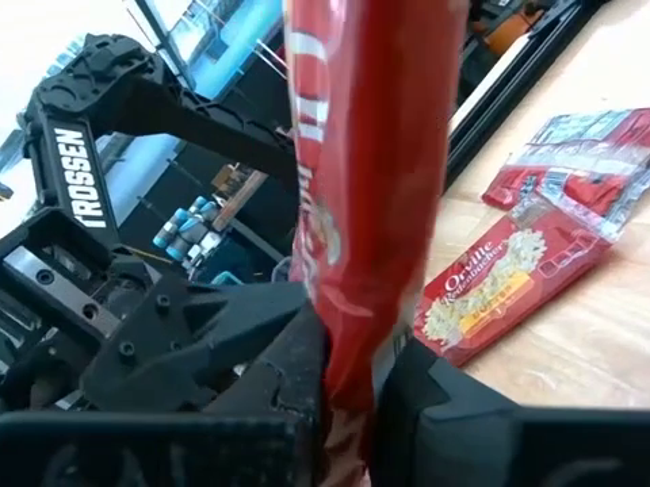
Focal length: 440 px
The z-distance from the camera to the point at (578, 345) is 260 mm.
For the point at (522, 330) versus the point at (313, 374), closer to the camera is the point at (313, 374).
Comparing the point at (645, 165) and the point at (256, 236), the smaller distance from the camera belongs to the point at (645, 165).
Comparing the point at (7, 164) and the point at (251, 187), the more distant object is the point at (7, 164).
